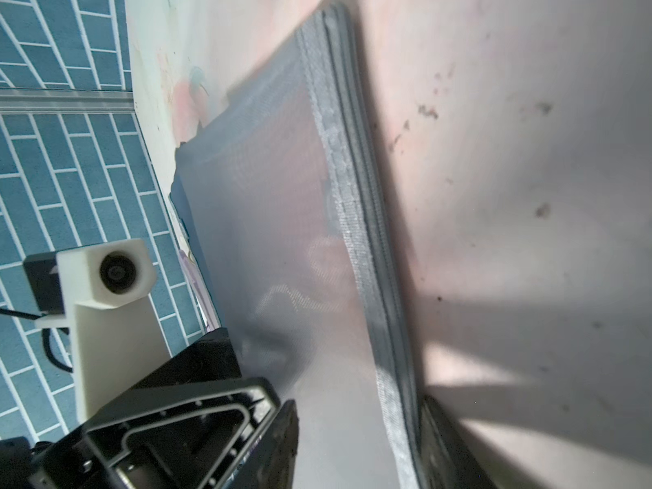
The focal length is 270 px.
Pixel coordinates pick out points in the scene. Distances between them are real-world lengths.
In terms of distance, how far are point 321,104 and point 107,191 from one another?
0.761 metres

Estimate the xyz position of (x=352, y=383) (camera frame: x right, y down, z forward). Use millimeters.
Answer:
(13, 61, 126)

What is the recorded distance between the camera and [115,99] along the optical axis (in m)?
0.650

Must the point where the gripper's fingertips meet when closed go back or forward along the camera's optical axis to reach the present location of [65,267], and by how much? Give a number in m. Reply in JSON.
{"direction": "forward", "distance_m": 0.073}

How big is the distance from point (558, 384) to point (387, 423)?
0.066m

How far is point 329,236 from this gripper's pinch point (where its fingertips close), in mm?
57

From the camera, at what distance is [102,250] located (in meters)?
0.162

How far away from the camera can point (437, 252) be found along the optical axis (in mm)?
72

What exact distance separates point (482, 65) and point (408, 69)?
0.018 meters

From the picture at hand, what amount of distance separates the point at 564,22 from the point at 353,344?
0.108m

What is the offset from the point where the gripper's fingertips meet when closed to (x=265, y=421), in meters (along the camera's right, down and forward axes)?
(-0.040, 0.033, 0.050)

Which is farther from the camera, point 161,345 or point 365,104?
point 161,345

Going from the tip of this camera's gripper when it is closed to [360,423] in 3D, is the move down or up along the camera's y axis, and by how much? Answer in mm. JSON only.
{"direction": "down", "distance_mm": 29}

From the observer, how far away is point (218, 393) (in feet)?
0.464

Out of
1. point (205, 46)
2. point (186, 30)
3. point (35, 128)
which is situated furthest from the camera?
point (35, 128)

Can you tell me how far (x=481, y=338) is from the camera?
67 millimetres

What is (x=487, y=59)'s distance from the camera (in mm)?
52

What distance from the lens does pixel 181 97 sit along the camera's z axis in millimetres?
250

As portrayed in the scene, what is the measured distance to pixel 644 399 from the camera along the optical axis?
4.3 cm

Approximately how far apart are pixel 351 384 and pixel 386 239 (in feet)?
0.252

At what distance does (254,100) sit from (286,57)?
29 mm

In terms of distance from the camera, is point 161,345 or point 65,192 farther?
point 65,192

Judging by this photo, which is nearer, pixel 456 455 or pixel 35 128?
pixel 456 455

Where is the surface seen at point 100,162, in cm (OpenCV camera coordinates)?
(-49.4, -16.8, 66.3)

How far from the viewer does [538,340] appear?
0.182ft

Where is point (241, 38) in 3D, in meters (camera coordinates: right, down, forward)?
(-0.034, -0.080, 0.120)

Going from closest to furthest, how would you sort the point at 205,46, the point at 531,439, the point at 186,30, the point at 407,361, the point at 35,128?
the point at 531,439
the point at 407,361
the point at 205,46
the point at 186,30
the point at 35,128
